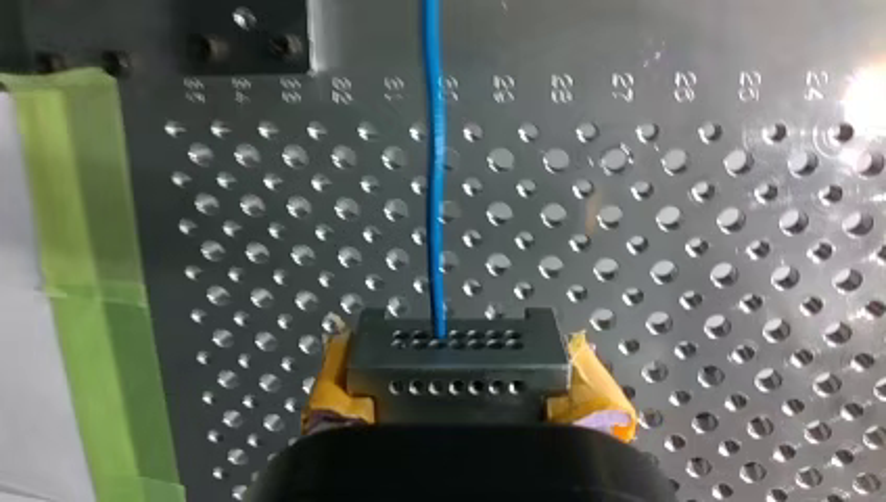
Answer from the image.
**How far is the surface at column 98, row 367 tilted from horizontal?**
0 degrees

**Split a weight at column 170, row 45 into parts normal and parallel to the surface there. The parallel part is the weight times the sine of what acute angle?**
1 degree

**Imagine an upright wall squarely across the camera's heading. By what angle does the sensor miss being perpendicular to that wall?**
20 degrees

